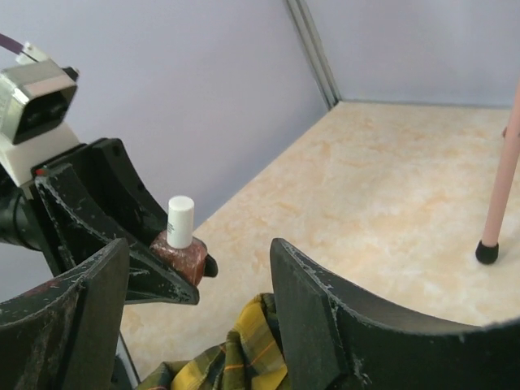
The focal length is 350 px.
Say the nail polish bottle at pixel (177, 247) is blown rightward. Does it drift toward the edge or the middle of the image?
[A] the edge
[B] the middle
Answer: B
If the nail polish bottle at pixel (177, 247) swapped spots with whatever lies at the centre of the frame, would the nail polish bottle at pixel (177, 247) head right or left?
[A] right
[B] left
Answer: A
